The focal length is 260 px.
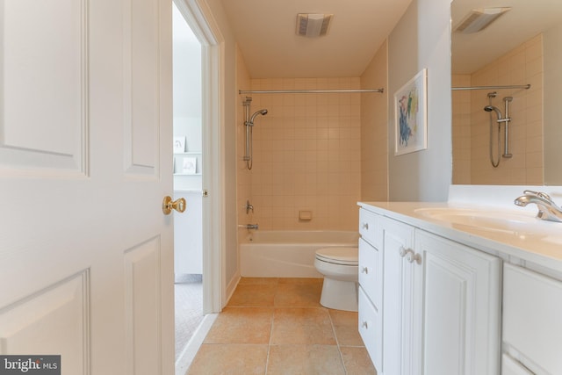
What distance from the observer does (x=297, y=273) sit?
8.89 ft

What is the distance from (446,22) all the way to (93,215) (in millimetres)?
1946

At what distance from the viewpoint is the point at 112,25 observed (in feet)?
1.95

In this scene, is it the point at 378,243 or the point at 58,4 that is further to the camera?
the point at 378,243

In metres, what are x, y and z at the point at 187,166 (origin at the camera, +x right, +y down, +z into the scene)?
(-1.26, -0.28, 3.50)

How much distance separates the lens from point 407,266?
2.99 feet

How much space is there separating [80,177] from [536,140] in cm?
148

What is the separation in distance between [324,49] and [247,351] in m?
2.70

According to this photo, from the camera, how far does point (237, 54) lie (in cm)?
259

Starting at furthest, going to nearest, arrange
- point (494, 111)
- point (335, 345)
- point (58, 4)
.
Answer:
point (335, 345) > point (494, 111) > point (58, 4)

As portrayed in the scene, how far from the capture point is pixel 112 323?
23.1 inches

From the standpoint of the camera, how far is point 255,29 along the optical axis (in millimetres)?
2312

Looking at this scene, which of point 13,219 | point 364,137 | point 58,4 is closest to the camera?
point 13,219

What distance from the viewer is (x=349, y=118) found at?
341 cm

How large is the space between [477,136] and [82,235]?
1616mm

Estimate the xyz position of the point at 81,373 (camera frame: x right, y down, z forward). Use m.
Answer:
(-0.38, 0.36, 0.50)

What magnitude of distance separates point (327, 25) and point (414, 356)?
2357mm

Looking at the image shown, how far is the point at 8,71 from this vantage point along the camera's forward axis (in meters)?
0.36

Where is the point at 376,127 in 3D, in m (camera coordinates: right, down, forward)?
(1.03, -0.65, 2.81)

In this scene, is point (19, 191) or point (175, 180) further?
point (175, 180)

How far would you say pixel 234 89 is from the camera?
2.46 metres

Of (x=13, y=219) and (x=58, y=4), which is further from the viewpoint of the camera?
(x=58, y=4)

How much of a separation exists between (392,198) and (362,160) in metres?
1.08
